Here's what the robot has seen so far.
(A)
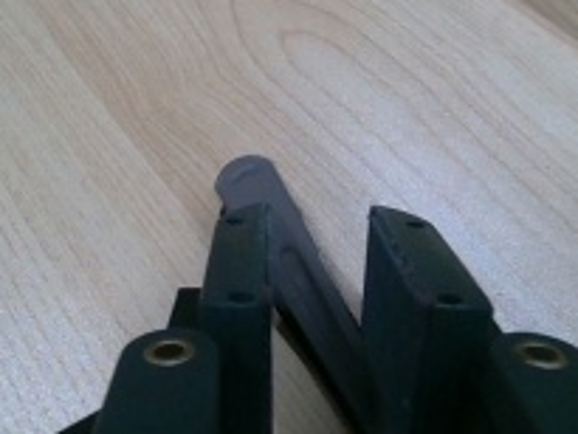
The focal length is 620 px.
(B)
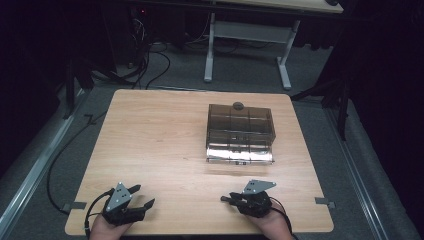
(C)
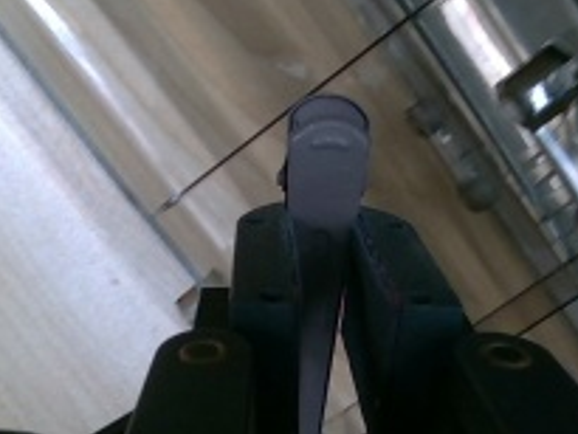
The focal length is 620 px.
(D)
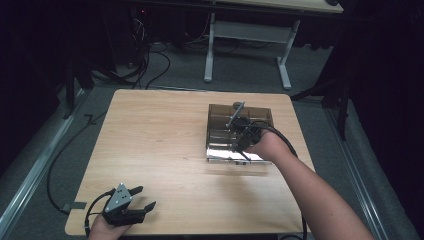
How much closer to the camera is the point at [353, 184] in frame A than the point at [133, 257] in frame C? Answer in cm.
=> 6.5 centimetres
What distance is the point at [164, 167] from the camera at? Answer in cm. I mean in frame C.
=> about 18.8 centimetres
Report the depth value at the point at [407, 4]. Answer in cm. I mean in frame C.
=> about 18.4 centimetres
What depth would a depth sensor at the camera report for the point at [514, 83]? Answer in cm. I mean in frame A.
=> about 13.7 centimetres
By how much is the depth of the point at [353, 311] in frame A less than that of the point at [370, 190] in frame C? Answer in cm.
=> 9.4 centimetres
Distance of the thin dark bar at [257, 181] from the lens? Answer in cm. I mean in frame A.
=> about 12.7 centimetres
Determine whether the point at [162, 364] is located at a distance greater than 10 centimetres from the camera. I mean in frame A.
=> no
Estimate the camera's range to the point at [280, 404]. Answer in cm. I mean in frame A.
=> about 9.9 centimetres
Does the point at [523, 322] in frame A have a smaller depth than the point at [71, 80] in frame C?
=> yes
